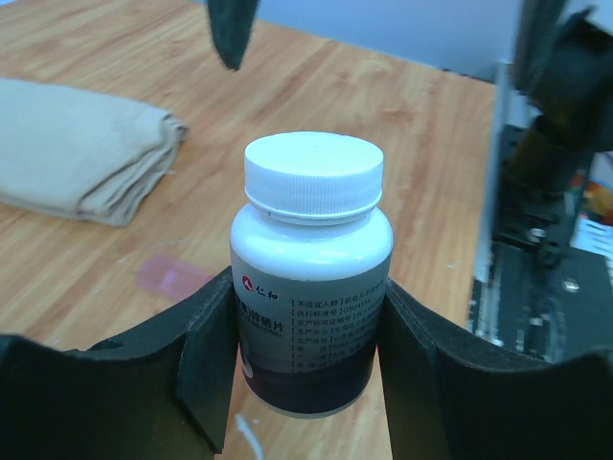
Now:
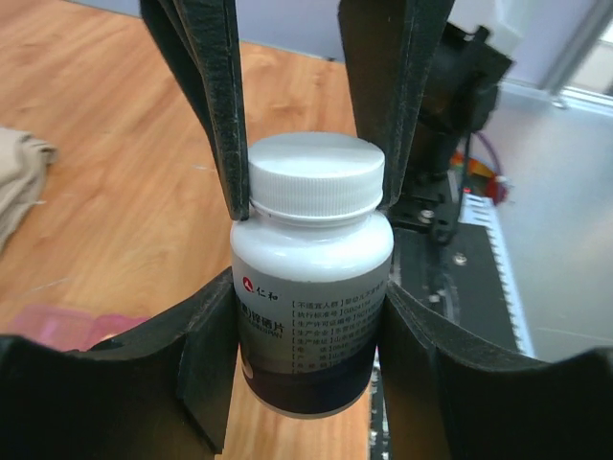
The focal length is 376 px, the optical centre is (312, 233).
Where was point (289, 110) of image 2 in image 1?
[399, 115]
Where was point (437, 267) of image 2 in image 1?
[542, 290]
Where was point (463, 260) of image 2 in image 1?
[574, 287]
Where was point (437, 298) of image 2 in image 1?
[539, 322]
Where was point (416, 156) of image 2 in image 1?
[531, 171]
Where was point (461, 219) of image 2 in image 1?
[574, 244]
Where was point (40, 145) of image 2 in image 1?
[177, 123]
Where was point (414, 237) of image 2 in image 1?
[519, 255]
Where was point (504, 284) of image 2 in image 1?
out of view
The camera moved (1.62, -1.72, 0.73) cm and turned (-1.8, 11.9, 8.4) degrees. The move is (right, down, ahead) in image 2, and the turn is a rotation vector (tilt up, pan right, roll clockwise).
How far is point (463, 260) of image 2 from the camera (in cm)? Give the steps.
In image 1: (574, 287)
Lens distortion: small
Corrected for the turn = (574, 287) rotated by (1.8, -11.9, -8.4) degrees = (475, 241)
Shift in y = 241 − 260 = -19 px
Pixels from centre = 241 − 233 = 8 px
Depth = (focal length × move down − pixels from centre × move ahead) / shift = (376 × (-1.72) − 8 × 0.73) / (-19) = (-646.72 − 5.84) / (-19) = -652.56 / (-19) = 34.3 cm
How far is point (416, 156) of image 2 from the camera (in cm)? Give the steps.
In image 1: (531, 171)
Lens distortion: small
Corrected for the turn = (531, 171) rotated by (1.8, -11.9, -8.4) degrees = (427, 141)
Shift in y = 141 − 156 = -15 px
Pixels from centre = 141 − 233 = -92 px
Depth = (focal length × move down − pixels from centre × move ahead) / shift = (376 × (-1.72) − (-92) × 0.73) / (-15) = (-646.72 − (-67.16)) / (-15) = -579.56 / (-15) = 38.6 cm
